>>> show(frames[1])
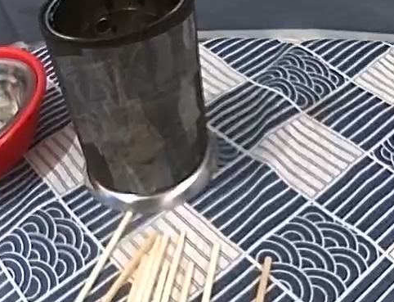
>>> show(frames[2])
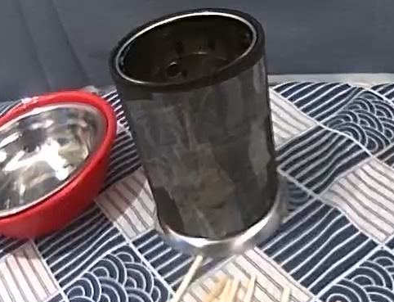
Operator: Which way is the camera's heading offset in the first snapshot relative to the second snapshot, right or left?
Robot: Right.
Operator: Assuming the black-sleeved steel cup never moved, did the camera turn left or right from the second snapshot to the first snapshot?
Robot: Right.
